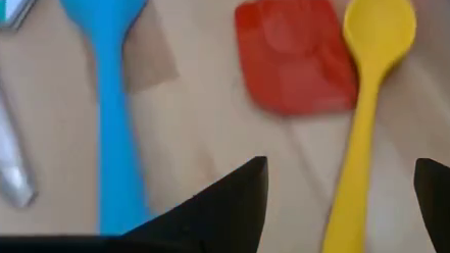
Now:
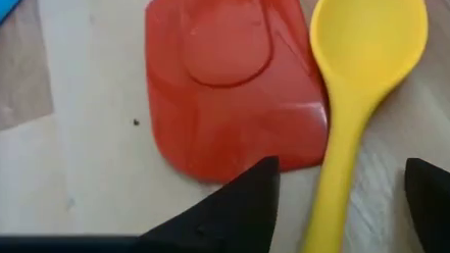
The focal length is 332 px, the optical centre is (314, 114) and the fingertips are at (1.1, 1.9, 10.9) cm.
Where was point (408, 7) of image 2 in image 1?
[403, 12]
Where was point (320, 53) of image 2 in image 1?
[351, 38]
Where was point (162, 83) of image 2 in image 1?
[252, 56]
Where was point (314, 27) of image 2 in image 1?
[348, 24]
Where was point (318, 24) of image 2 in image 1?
[350, 23]
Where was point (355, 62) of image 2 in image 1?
[372, 46]
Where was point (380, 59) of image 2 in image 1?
[387, 45]
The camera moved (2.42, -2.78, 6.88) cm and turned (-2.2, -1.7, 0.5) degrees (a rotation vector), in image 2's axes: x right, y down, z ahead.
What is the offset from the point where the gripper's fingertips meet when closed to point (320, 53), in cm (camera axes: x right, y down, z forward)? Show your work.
Match in image 1: (351, 38)
Lens distortion: small
With the camera's turn undone = (351, 38) rotated by (2.2, 1.7, -0.5) degrees = (361, 24)
Disparity in x = 361 − 320 = 41 px
Pixels from centre = 361 − 314 = 47 px
Depth = (focal length × move right − pixels from centre × move ahead) ÷ disparity = (332 × 2.42 − 47 × 6.88) ÷ 41 = (803.44 − 323.36) ÷ 41 = 480.08 ÷ 41 = 11.7 cm
Right of the camera = (x − centre x) × depth ÷ focal length = (320 − 314) × 11.7 ÷ 332 = 0.2 cm
Down from the camera = (y − centre y) × depth ÷ focal length = (53 − 114) × 11.7 ÷ 332 = -2.1 cm
Offset = (right, down, depth) − fingertips = (0.2, -2.1, 11.7) − (1.1, 1.9, 10.9) = (-0.9, -4.0, 0.8) cm
If I closed now, would that point be between the fingertips? no
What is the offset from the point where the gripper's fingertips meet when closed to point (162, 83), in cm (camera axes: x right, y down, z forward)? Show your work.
Match in image 1: (252, 56)
Lens distortion: small
With the camera's turn undone = (252, 56) rotated by (2.2, 1.7, -0.5) degrees = (261, 44)
Disparity in x = 261 − 162 = 99 px
Pixels from centre = 261 − 314 = -53 px
Depth = (focal length × move right − pixels from centre × move ahead) ÷ disparity = (332 × 2.42 − (-53) × 6.88) ÷ 99 = (803.44 − (-364.64)) ÷ 99 = 1168.08 ÷ 99 = 11.8 cm
Right of the camera = (x − centre x) × depth ÷ focal length = (162 − 314) × 11.8 ÷ 332 = -5.4 cm
Down from the camera = (y − centre y) × depth ÷ focal length = (83 − 114) × 11.8 ÷ 332 = -1.1 cm
Offset = (right, down, depth) − fingertips = (-5.4, -1.1, 11.8) − (1.1, 1.9, 10.9) = (-6.5, -3.0, 0.9) cm
If I closed now, would that point be between the fingertips? no
